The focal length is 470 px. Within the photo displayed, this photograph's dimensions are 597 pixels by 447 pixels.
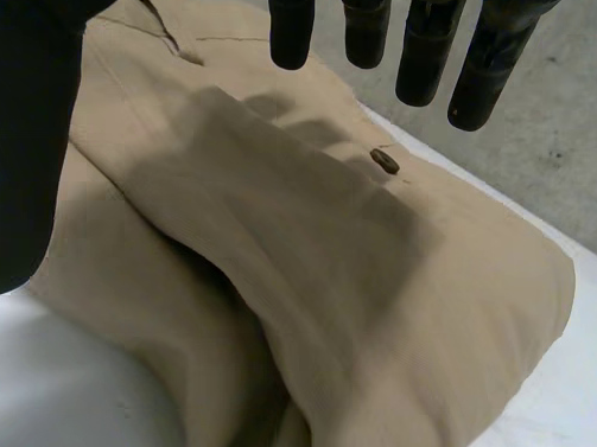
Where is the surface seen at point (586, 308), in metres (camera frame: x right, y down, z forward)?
(0.231, 0.069, 0.384)

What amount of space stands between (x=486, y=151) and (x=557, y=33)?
0.158m

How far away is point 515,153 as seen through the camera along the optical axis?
63.3 cm

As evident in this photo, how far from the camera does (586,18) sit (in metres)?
0.570

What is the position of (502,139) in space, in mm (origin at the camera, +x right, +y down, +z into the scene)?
(270, -112, 636)

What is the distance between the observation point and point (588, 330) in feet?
1.129

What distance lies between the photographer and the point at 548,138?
611 mm

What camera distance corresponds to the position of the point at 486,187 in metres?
0.632

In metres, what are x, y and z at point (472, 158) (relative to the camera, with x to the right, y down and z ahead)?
(0.239, -0.090, 0.658)

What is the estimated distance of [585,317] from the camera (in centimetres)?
36.5

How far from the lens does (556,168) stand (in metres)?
0.613

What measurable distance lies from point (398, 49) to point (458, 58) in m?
0.085

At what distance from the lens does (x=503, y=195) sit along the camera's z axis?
0.642 meters

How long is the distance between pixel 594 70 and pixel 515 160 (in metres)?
0.132

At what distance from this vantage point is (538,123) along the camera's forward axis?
0.614m

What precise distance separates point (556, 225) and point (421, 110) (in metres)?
0.235
